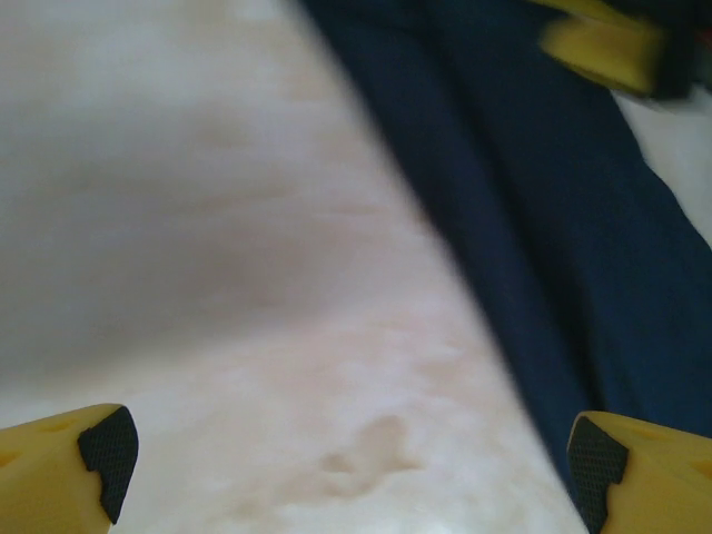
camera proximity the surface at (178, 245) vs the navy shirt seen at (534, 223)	the surface at (178, 245)
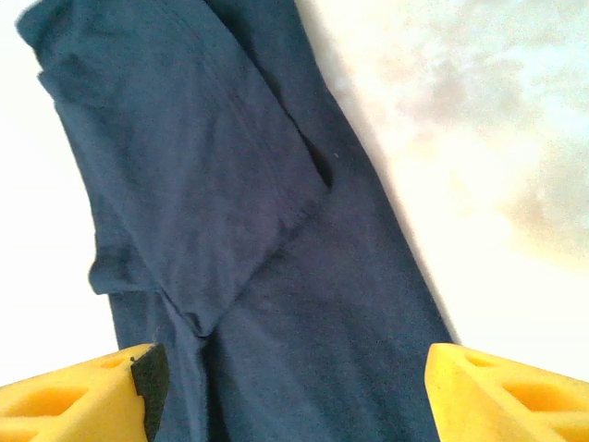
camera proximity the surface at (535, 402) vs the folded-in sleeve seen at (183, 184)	the surface at (535, 402)
